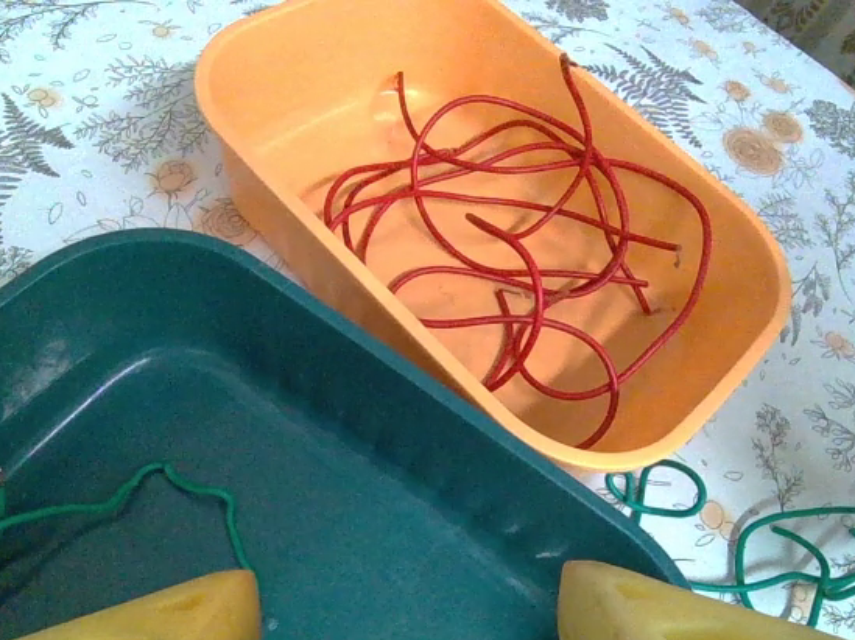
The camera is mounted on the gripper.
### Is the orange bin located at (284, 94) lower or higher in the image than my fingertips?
higher

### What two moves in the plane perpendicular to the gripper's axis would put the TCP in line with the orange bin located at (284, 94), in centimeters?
left: 5.7 centimeters and up: 6.7 centimeters

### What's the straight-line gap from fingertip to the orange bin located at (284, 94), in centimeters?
approximately 26.2 centimeters

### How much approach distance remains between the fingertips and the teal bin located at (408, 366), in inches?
approximately 4.2 inches

